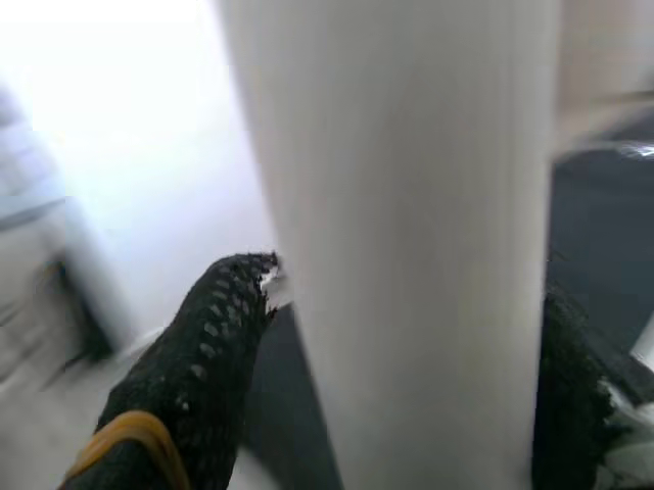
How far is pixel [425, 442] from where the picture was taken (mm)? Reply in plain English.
In this image, the depth of pixel [425, 442] is roughly 61 mm.
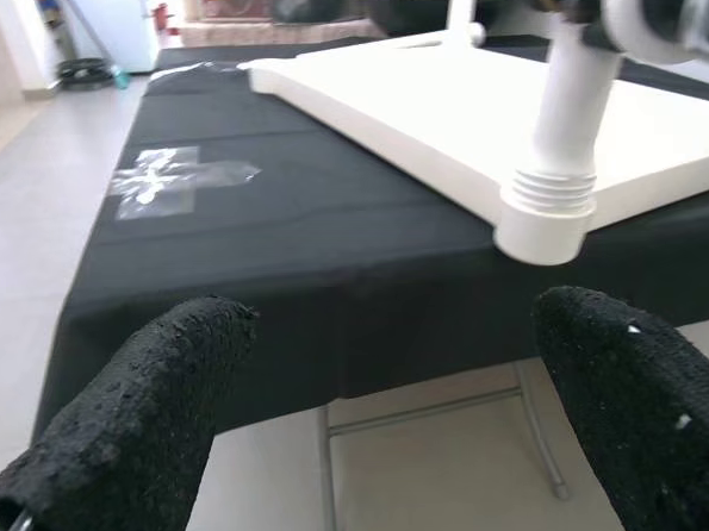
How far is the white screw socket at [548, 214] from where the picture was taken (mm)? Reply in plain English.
In this image, the depth of the white screw socket at [548, 214] is roughly 298 mm.
